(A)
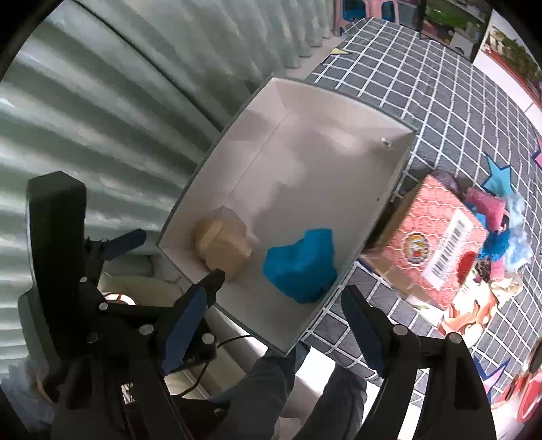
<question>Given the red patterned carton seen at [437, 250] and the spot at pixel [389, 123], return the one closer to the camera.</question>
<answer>The red patterned carton seen at [437, 250].</answer>
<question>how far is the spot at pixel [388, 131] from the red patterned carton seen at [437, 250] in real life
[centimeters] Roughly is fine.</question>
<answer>About 17 cm.</answer>
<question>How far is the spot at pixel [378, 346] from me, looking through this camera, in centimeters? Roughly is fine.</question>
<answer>About 7 cm.</answer>
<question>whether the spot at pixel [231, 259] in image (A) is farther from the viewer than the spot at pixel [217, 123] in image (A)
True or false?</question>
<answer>False.</answer>
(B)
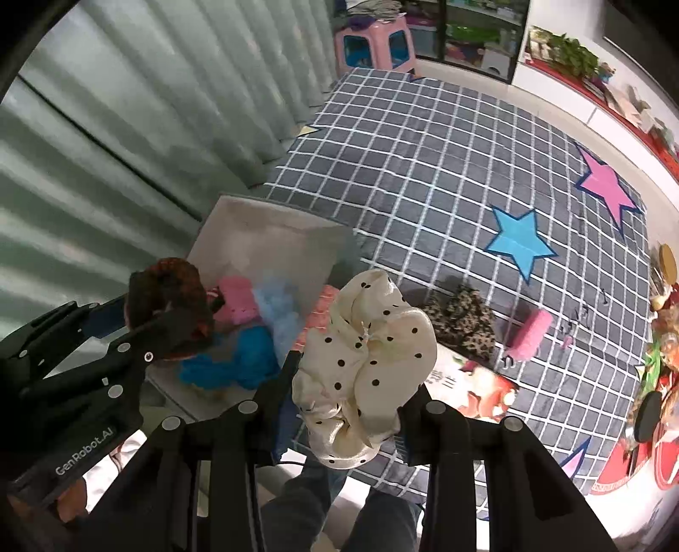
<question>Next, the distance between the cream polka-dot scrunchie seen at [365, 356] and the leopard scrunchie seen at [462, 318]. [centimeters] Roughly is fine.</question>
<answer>About 24 cm.</answer>
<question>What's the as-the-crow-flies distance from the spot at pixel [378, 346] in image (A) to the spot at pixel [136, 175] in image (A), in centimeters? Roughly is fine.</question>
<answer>About 86 cm.</answer>
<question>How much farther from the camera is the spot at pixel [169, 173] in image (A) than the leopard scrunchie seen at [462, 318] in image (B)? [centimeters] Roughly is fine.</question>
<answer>51 cm.</answer>
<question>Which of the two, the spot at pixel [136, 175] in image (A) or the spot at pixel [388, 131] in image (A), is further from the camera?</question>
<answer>The spot at pixel [136, 175] in image (A).</answer>
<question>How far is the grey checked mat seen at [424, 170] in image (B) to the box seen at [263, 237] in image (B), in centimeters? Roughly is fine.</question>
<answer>About 28 cm.</answer>
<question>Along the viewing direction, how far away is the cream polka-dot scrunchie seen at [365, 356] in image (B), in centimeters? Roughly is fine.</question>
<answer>About 9 cm.</answer>
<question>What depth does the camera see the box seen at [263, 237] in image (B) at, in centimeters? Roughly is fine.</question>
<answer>About 40 cm.</answer>
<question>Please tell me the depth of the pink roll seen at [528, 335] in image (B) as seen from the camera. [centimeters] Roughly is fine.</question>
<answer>About 26 cm.</answer>
